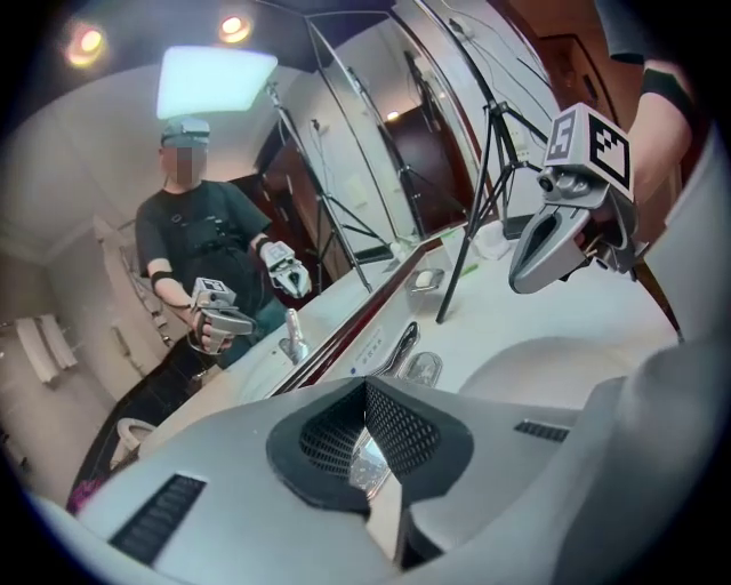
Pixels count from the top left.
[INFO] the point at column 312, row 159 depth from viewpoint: 844 mm.
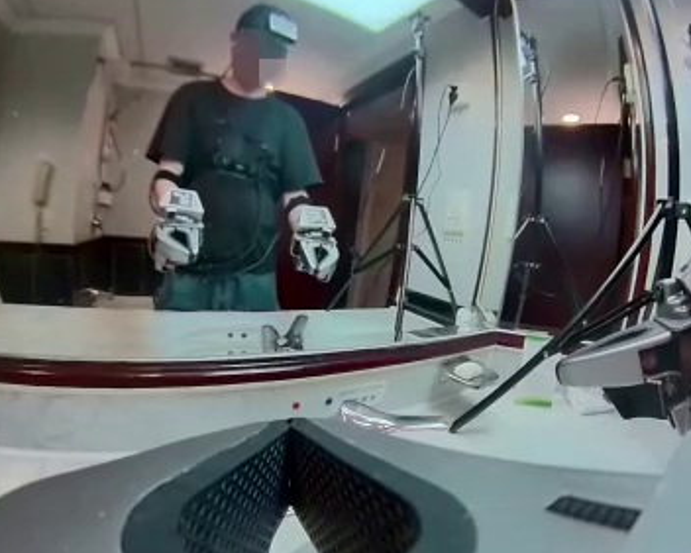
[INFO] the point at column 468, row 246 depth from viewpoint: 1024 mm.
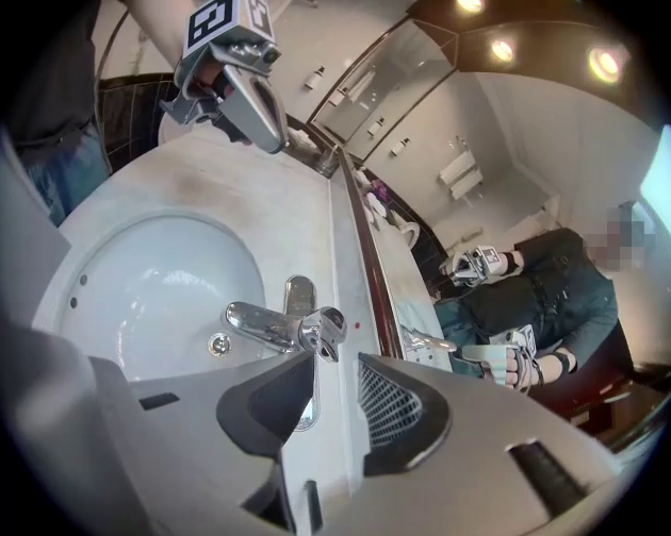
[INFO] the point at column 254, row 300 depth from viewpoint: 288 mm.
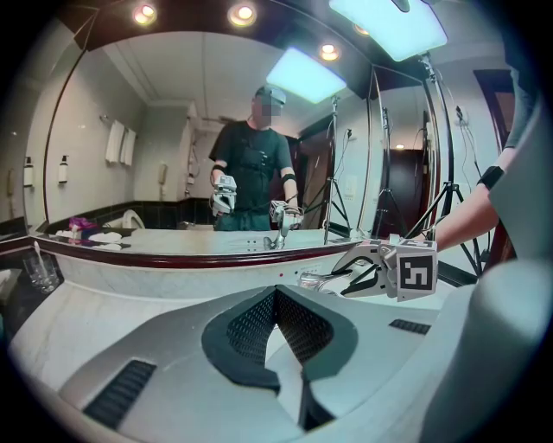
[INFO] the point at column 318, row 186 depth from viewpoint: 1651 mm.
